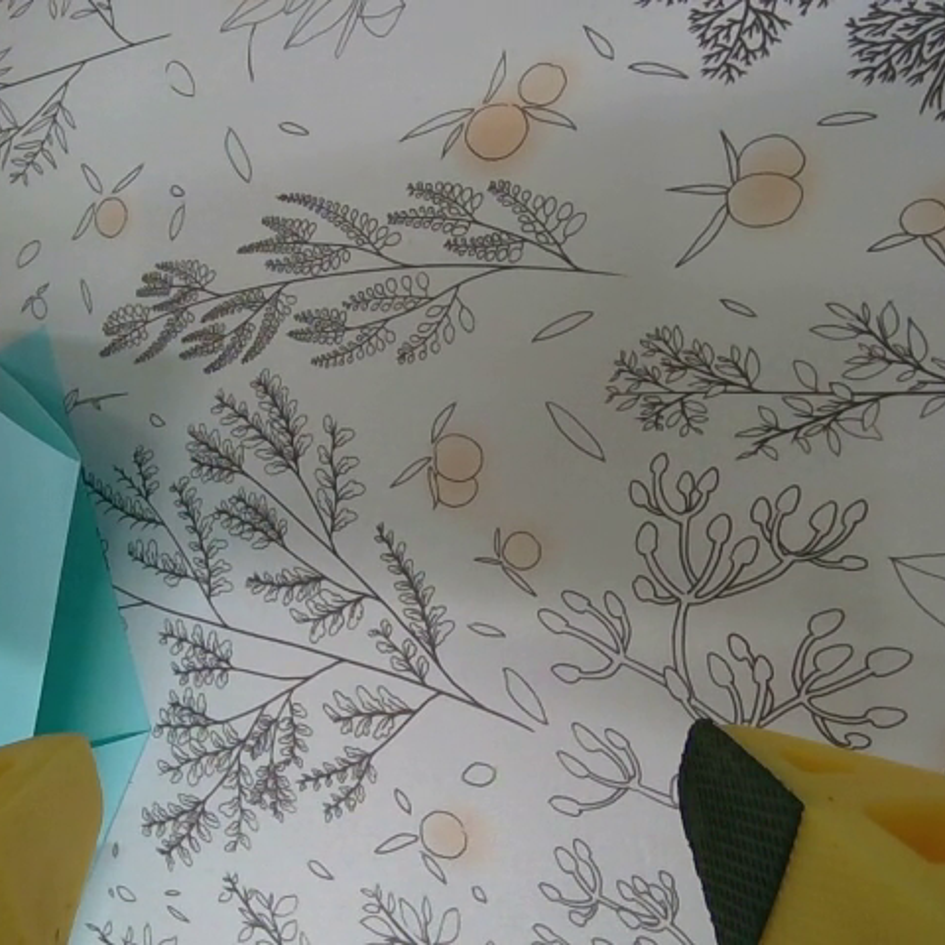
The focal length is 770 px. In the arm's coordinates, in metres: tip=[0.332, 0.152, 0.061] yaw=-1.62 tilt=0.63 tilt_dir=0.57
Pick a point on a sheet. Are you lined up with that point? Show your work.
Sheet: at (534, 369)
Where the gripper would land if lowered straight down: (499, 684)
Error right in the picture ~ 0.008 m
Error up in the picture ~ 0.056 m
Picture right, in the arm's axes = (cos(yaw), sin(yaw)) = (cos(-1.62), sin(-1.62)) = (-0.049, -0.999)
Picture up, in the arm's axes = (-sin(yaw), cos(yaw)) = (0.999, -0.049)
Move = error right * picture right + error up * picture up = 0.008 * (-0.049, -0.999) + 0.056 * (0.999, -0.049) = (0.056, -0.011) m
Goal = tip + move = (0.332, 0.152) + (0.056, -0.011) = (0.388, 0.141) m
Distance to move = sqrt(0.056**2 + (-0.011)**2) = 0.057 m
Lined up (within 0.02 m)? 0.057 >= 0.02, so no
